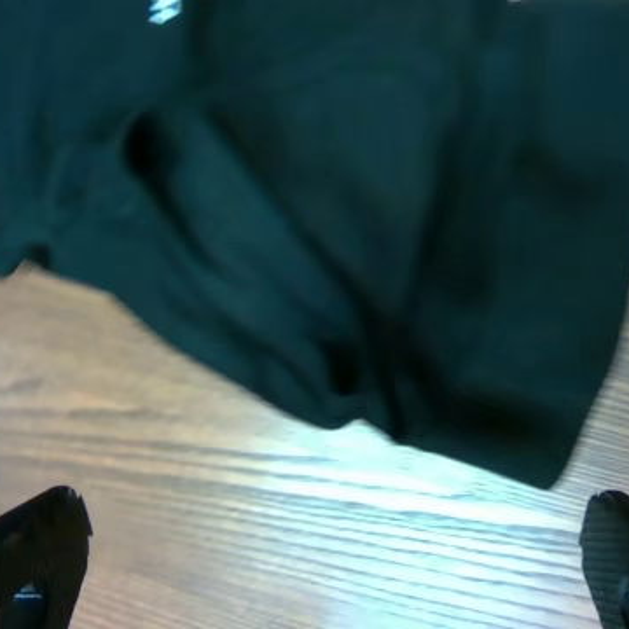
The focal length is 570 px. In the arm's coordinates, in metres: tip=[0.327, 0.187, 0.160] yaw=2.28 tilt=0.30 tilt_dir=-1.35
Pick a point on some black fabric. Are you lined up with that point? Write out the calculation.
Black fabric: at (332, 173)
Spot straight below the gripper: (436, 289)
Error right in the picture ≈ -0.047 m
Error up in the picture ≈ 0.048 m
Picture right, in the arm's axes = (cos(yaw), sin(yaw)) = (cos(2.28), sin(2.28)) = (-0.651, 0.759)
Picture up, in the arm's axes = (-sin(yaw), cos(yaw)) = (-0.759, -0.651)
Move = error right · picture right + error up · picture up = -0.047 · (-0.651, 0.759) + 0.048 · (-0.759, -0.651) = (-0.006, -0.067) m
Goal = tip + move = (0.327, 0.187) + (-0.006, -0.067) = (0.321, 0.120) m
Distance to move = √((-0.006)² + (-0.067)²) = 0.067 m
Lined up (within 0.02 m)? 0.067 ≥ 0.02, so no
